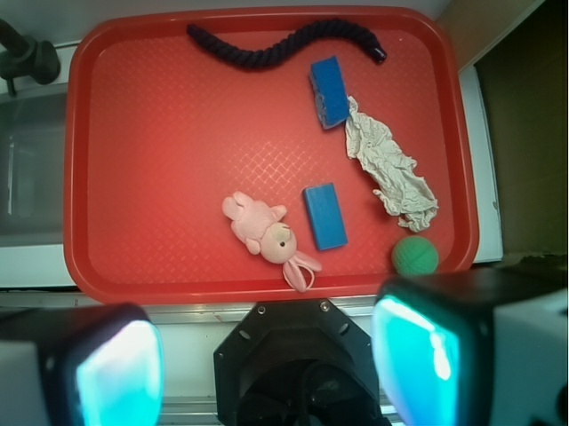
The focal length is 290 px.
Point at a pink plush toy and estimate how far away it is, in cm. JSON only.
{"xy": [263, 232], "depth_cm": 26.5}
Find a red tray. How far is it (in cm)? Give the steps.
Pixel: (161, 133)
Opposite edges: (65, 165), (466, 143)
Span in the image = sqrt((466 - 65)^2 + (165 - 143)^2) = 402 px
Real span ≈ 40.1 cm
Distance from the camera = focal length * real span / span in the image = 290 * 40.1 / 402 = 28.9 cm
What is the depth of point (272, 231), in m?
0.264
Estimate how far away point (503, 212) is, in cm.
30.3
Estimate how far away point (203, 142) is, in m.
0.290
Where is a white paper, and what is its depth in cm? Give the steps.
Pixel: (389, 169)
Opposite edges: (349, 112), (429, 227)
Span in the image = sqrt((429 - 349)^2 + (227 - 112)^2) = 140 px
Real span ≈ 13.8 cm
Distance from the camera = focal length * real span / span in the image = 290 * 13.8 / 140 = 28.6 cm
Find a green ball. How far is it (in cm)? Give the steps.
Pixel: (414, 256)
Opposite edges: (391, 255), (438, 255)
Span in the image = 438 - 391 = 47 px
Real span ≈ 4.3 cm
Distance from the camera = focal length * real span / span in the image = 290 * 4.3 / 47 = 26.5 cm
